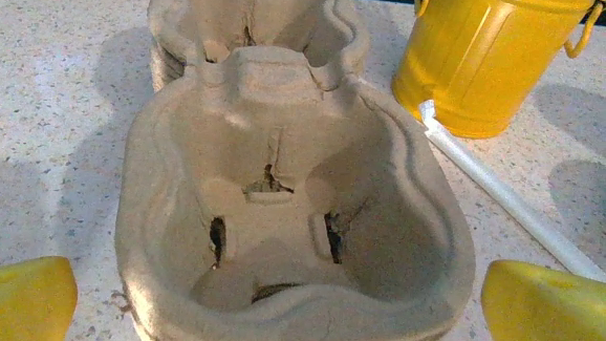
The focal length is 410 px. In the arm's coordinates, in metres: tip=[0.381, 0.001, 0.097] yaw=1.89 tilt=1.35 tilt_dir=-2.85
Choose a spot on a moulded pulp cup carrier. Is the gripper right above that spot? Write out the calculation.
Moulded pulp cup carrier: at (286, 207)
Going straight down, the gripper lands at: (270, 302)
Offset right in the picture ≈ 0.010 m
Offset up in the picture ≈ 0.060 m
Picture right, in the arm's axes = (cos(yaw), sin(yaw)) = (cos(1.89), sin(1.89)) = (-0.314, 0.949)
Picture up, in the arm's axes = (-sin(yaw), cos(yaw)) = (-0.949, -0.314)
Move = offset right × picture right + offset up × picture up = 0.010 × (-0.314, 0.949) + 0.060 × (-0.949, -0.314) = (-0.060, -0.009) m
New position = tip + move = (0.381, 0.001) + (-0.060, -0.009) = (0.321, -0.008) m
Distance to move = √((-0.060)² + (-0.009)²) = 0.061 m
Lined up (within 0.02 m)? 0.061 ≥ 0.02, so no
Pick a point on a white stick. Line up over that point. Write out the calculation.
White stick: at (505, 196)
Going straight down, the gripper lands at: (270, 302)
Offset right in the picture ≈ 0.149 m
Offset up in the picture ≈ 0.114 m
Picture right, in the arm's axes = (cos(yaw), sin(yaw)) = (cos(1.89), sin(1.89)) = (-0.314, 0.949)
Picture up, in the arm's axes = (-sin(yaw), cos(yaw)) = (-0.949, -0.314)
Move = offset right × picture right + offset up × picture up = 0.149 × (-0.314, 0.949) + 0.114 × (-0.949, -0.314) = (-0.155, 0.106) m
New position = tip + move = (0.381, 0.001) + (-0.155, 0.106) = (0.226, 0.107) m
Distance to move = √((-0.155)² + 0.106²) = 0.188 m
Lined up already (within 0.02 m)? 0.188 ≥ 0.02, so no
